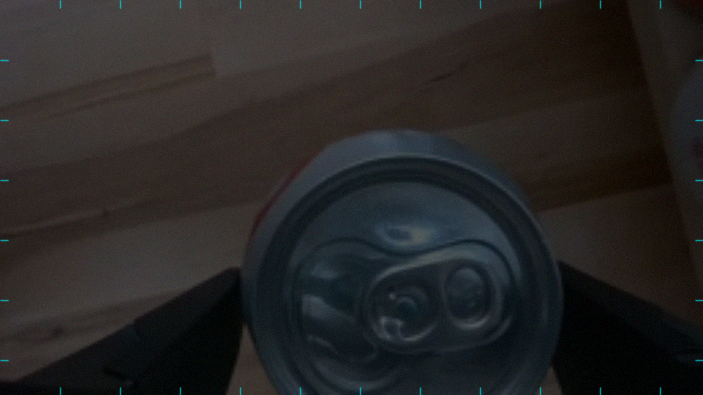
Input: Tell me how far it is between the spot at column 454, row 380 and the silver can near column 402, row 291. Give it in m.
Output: ~0.021 meters.
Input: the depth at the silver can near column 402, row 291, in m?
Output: ~0.087 meters.
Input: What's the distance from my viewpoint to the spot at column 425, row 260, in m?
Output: ~0.087 meters.
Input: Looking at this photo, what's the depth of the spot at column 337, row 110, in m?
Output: ~0.199 meters.
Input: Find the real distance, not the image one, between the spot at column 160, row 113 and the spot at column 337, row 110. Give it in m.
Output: ~0.079 meters.
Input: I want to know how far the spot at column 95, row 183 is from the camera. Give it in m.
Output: ~0.197 meters.
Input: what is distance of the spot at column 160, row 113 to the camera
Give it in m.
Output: ~0.197 meters.
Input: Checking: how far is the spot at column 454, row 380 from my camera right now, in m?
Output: ~0.088 meters.
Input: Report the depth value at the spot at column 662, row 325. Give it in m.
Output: ~0.073 meters.
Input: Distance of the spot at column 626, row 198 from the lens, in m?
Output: ~0.204 meters.
